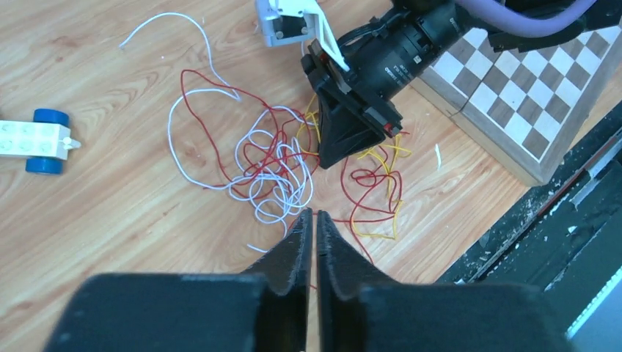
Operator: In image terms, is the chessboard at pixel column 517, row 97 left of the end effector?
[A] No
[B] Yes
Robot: [A]
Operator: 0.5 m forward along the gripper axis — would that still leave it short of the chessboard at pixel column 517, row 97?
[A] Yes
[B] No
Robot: [B]
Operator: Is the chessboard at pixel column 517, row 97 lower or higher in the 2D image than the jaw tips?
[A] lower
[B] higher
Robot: [B]
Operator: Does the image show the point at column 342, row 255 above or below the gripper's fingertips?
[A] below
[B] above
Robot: [A]
